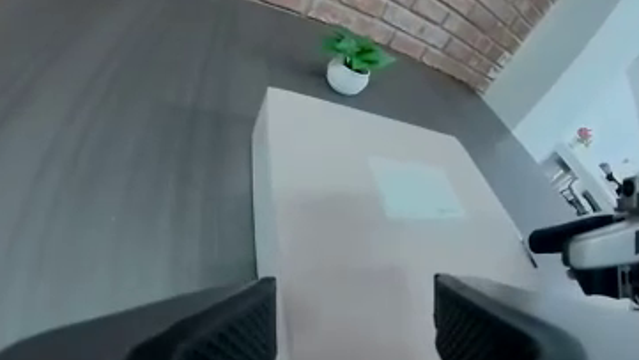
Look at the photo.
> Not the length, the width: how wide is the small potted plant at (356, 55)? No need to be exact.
approximately 8 cm
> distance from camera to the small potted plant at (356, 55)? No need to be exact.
approximately 35 cm
